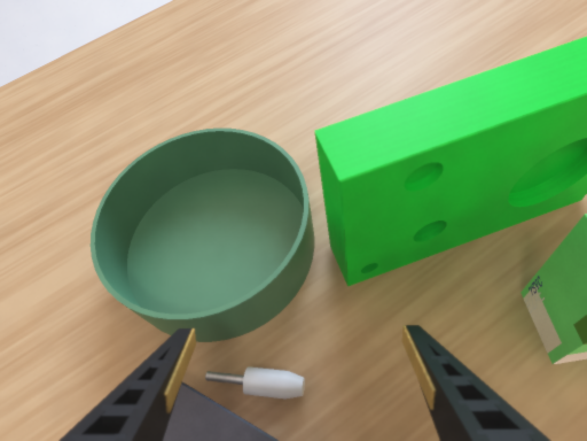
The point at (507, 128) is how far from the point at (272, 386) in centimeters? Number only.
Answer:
12.8
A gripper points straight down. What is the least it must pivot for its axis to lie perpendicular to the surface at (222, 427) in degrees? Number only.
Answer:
0
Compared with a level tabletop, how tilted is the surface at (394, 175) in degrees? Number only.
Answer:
90
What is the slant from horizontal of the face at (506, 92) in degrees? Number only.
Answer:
0
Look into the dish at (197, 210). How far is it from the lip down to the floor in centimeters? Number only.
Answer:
3.0
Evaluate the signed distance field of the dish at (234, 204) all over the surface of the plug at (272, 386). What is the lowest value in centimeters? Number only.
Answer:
1.4
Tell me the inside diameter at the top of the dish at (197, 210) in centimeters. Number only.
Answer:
9.7
